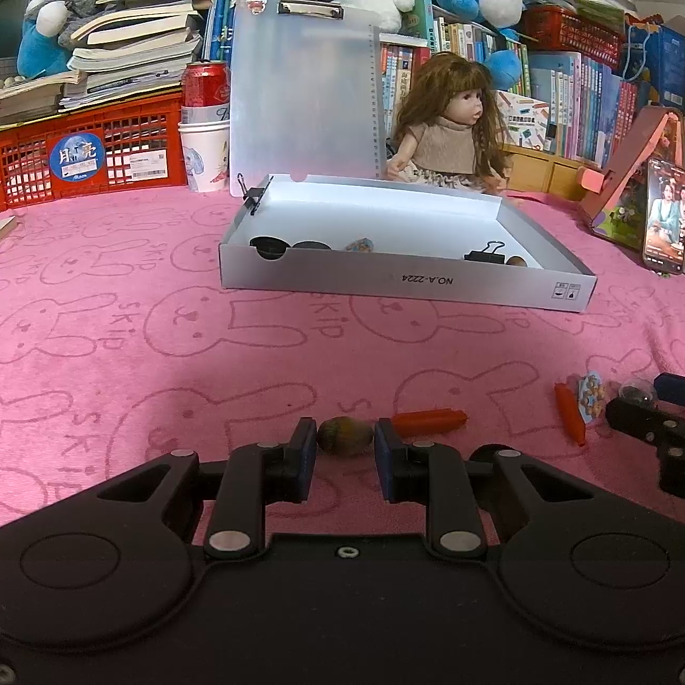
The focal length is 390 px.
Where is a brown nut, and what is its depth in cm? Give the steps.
Location: (345, 435)
Endpoints: (342, 456), (348, 416)
Size in pixels = sqrt((348 - 342)**2 + (456 - 416)**2) = 40 px
Actual size ~ 1.8 cm
Distance from the camera = focal length * actual size / size in pixels = 390 * 1.8 / 40 = 17.6 cm
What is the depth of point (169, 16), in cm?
37.1
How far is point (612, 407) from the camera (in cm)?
18.8
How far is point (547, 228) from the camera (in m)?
0.504
